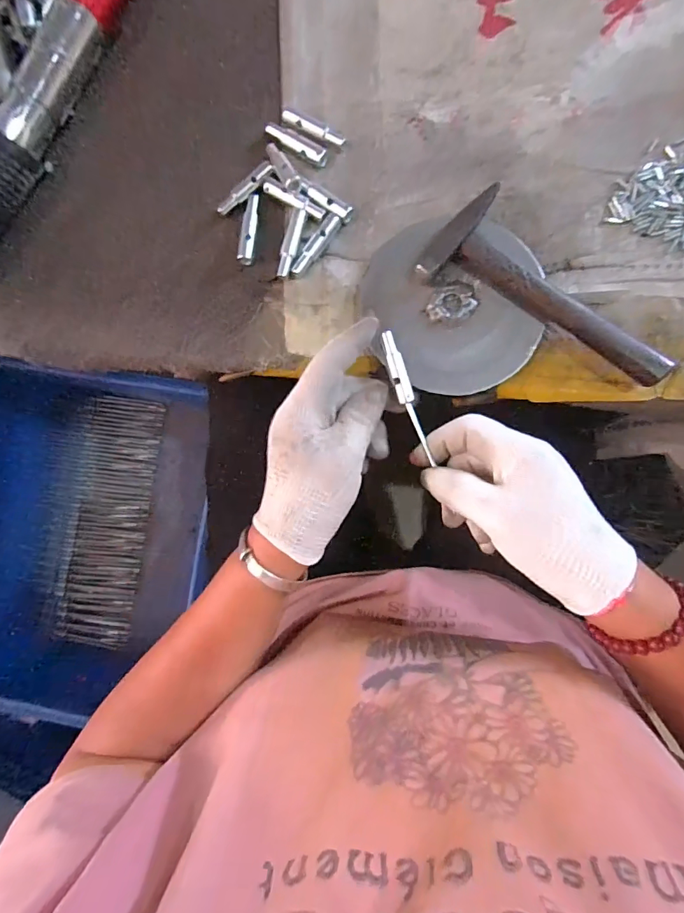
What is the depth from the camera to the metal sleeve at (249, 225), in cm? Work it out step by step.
Edges: (252, 193), (244, 266)
True span across the view ≈ 5.5 cm
Span in pixels = √((252 - 244)² + (266 - 193)²) = 73 px
Focal length ≈ 440 px
Distance = focal length · true span / span in pixels = 440 · 5.5 / 73 = 33.2 cm
